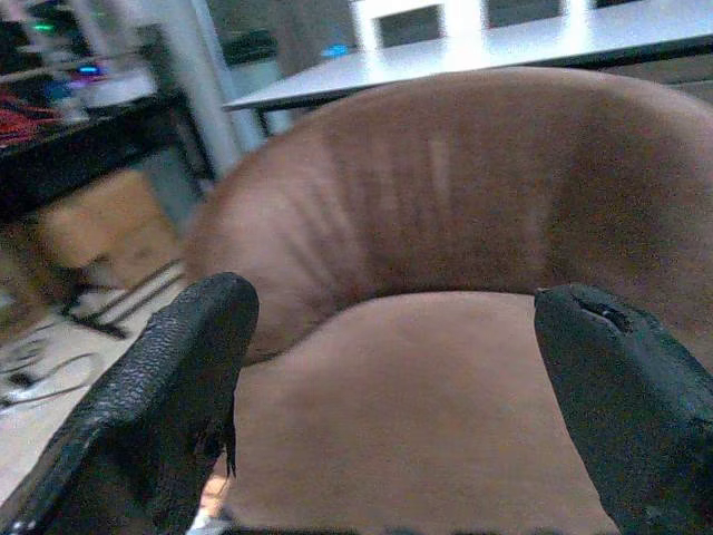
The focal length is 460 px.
Question: How far back from the spot at (598, 484) is the spot at (352, 280) along the optical axis?
Answer: 794 mm

Question: Please tell me the depth of the spot at (400, 232) as seen from the camera.
Answer: 847 mm

Question: distance from camera to the spot at (294, 143)?
Answer: 844 mm

Question: is the camera less than 54 mm away from the spot at (253, 309)
(Y/N)
Answer: N

Question: Find the depth of the spot at (306, 271).
Answer: 821 mm

